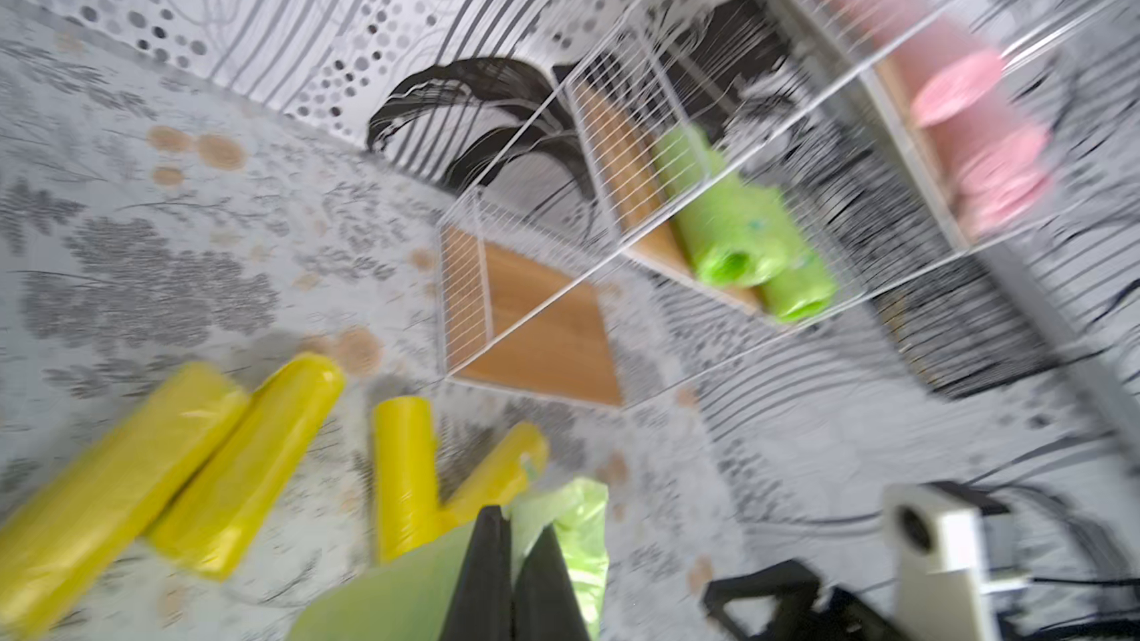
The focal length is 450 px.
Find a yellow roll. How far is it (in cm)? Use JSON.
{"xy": [37, 565], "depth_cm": 21.3}
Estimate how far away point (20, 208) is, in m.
0.316
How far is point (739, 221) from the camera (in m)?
0.375
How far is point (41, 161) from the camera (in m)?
0.337
